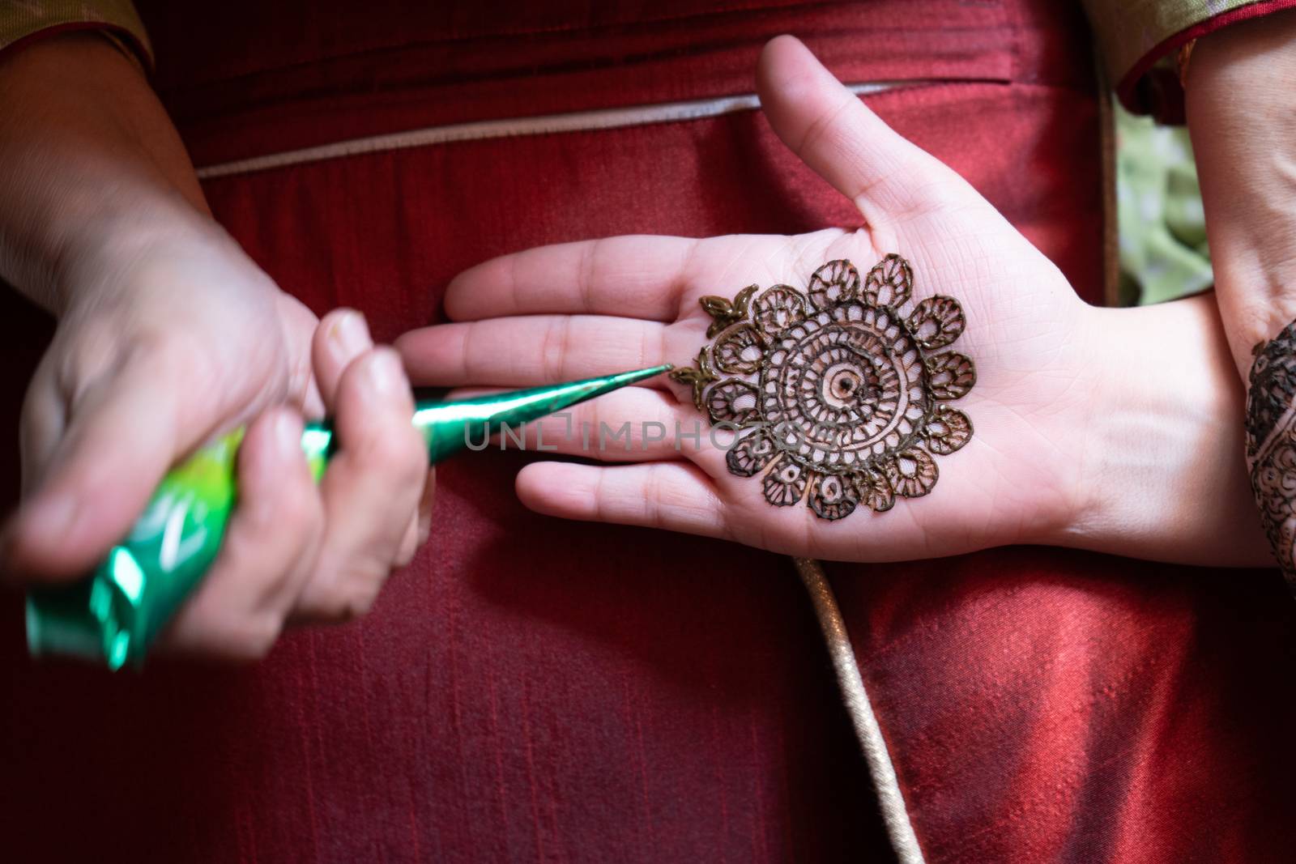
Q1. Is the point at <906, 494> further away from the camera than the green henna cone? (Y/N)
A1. Y.

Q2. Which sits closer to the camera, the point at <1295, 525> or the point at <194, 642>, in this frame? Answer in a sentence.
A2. Between the point at <1295, 525> and the point at <194, 642>, the one closer to the camera is the point at <194, 642>.

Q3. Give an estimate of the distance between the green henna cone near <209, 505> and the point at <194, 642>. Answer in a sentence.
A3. The actual distance between the green henna cone near <209, 505> and the point at <194, 642> is close to 3.0 centimetres.

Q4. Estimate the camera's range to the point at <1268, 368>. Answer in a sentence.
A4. The distance between the lens and the point at <1268, 368> is 33.7 centimetres.

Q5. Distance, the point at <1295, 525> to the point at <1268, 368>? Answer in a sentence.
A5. The real-world distance between the point at <1295, 525> and the point at <1268, 368> is approximately 4.8 centimetres.

